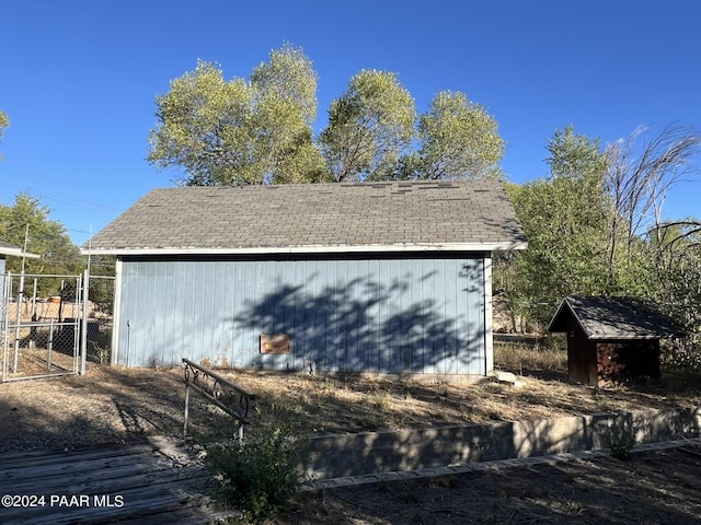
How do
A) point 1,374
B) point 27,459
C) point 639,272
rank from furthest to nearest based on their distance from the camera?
point 639,272 > point 1,374 > point 27,459

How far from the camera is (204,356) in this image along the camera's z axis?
395 inches

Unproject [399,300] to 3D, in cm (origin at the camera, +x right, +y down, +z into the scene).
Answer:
(96, 74, 950)

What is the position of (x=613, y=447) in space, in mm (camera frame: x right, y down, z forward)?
(3099, 2184, 5676)

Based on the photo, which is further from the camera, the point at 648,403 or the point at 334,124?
the point at 334,124

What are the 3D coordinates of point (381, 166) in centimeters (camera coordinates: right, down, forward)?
(155, -477, 2400)

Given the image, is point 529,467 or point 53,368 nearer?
point 529,467

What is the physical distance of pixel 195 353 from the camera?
10062mm

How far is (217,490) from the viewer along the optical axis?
362 centimetres

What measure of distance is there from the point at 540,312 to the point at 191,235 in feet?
33.1

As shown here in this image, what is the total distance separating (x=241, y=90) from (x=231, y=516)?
2087 centimetres

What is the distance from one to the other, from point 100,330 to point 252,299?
1160cm

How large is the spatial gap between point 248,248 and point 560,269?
862cm

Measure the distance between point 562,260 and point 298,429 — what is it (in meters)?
10.1

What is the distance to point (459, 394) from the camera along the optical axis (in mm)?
8141

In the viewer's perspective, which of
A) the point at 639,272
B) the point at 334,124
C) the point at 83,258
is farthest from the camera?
the point at 83,258

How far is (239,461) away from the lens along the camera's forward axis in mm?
3650

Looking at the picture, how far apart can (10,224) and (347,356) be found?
27805 mm

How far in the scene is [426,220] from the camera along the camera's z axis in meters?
10.3

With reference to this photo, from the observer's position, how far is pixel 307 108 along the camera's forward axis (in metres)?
25.4

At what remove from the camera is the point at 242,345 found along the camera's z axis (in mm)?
9938

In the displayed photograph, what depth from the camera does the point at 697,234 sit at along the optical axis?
10.3 m

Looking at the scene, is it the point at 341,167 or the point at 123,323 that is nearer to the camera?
the point at 123,323
